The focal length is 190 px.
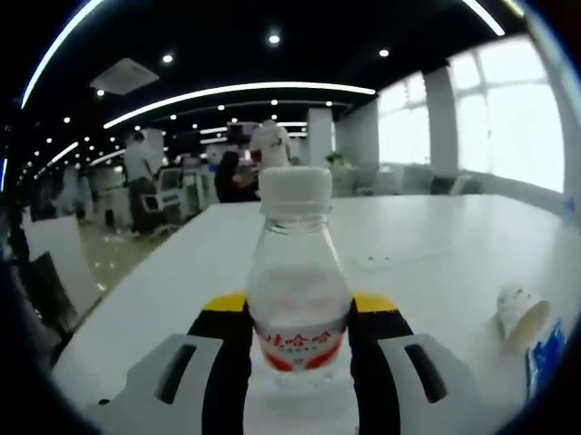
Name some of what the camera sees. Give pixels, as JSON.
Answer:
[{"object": "water bottle", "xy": [296, 291]}]

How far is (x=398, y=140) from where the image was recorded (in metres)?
3.277

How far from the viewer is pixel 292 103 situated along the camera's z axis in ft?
15.615

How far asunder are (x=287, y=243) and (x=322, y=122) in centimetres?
564.9

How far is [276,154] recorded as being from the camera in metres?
2.360

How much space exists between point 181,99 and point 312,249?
14.612 ft

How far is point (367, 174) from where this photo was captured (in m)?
2.707

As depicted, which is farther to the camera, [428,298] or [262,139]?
[262,139]

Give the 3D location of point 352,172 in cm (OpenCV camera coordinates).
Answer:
(83.6, -61.6, 284.6)

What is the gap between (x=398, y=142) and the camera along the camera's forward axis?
10.706 ft

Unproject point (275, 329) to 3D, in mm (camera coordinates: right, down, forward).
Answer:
(-10, 53, 75)

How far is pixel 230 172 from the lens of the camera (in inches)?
84.21

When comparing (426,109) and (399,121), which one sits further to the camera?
(399,121)

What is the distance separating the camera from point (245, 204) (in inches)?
33.31

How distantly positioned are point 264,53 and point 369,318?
364.7 centimetres

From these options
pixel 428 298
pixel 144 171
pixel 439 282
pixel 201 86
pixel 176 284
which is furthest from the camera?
pixel 201 86

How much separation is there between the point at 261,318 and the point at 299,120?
19.479ft

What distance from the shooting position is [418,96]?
240.5 centimetres
